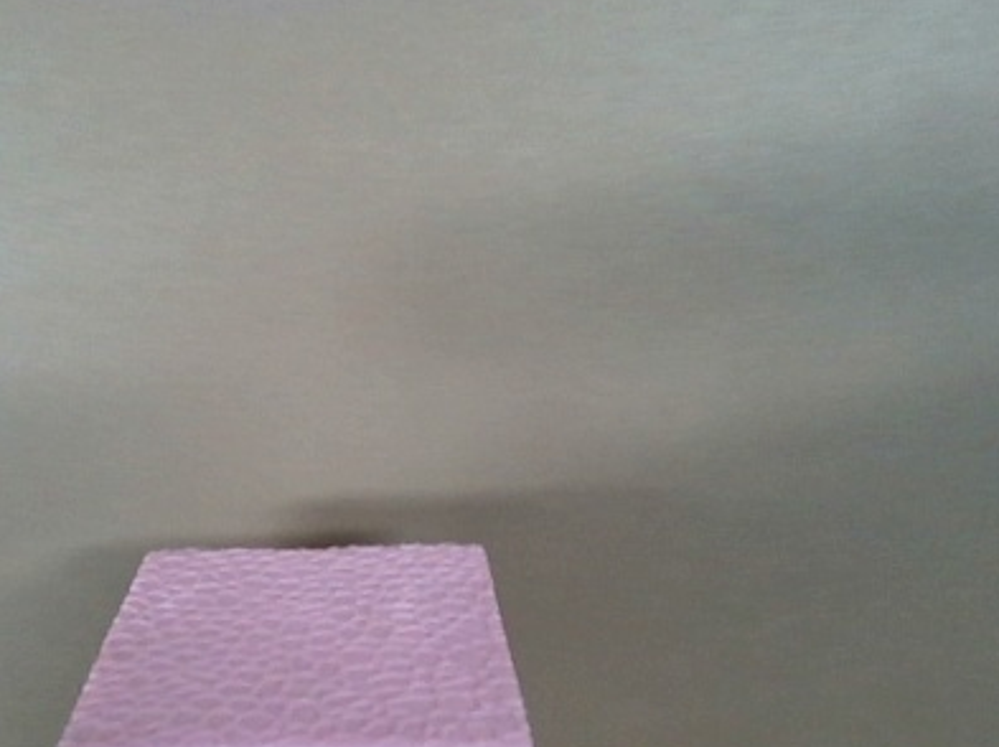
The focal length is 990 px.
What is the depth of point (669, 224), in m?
0.20
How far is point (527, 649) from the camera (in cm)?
22.1
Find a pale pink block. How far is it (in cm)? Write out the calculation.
Position in the image: (303, 712)
Edge pixels: (69, 726), (520, 694)
Size in pixels = sqrt((520 - 69)**2 + (726 - 694)**2) = 452 px
Actual size ~ 5.9 cm
Depth = focal length * actual size / size in pixels = 990 * 5.9 / 452 = 12.9 cm
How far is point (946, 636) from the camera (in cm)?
22.1
